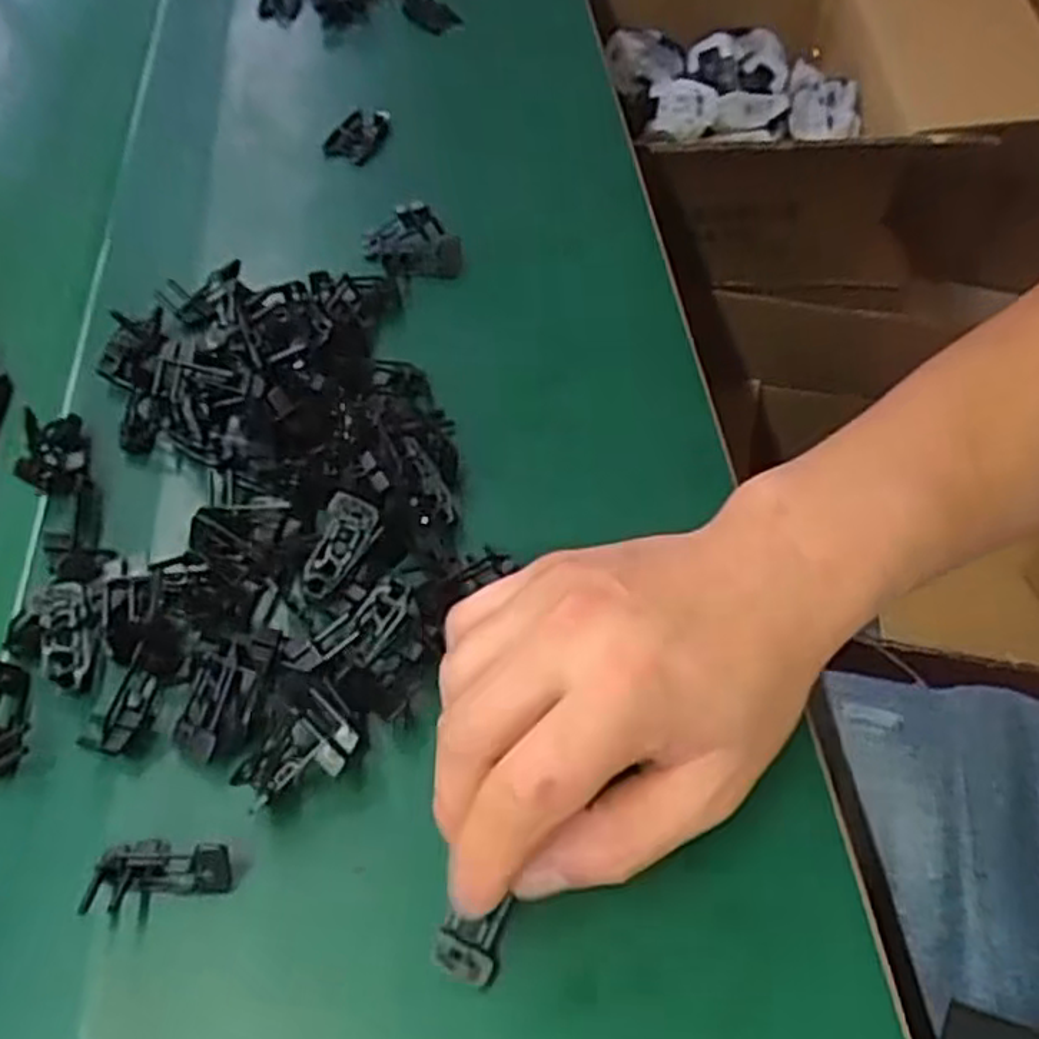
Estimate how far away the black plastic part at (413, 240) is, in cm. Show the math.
Edge pixels: (363, 245), (462, 245)
True size ≈ 5.1 cm
Apparent size = 462 − 363 = 99 px
Focal length ≈ 910 px
Depth = focal length × true size / apparent size = 910 × 5.1 / 99 = 46.9 cm
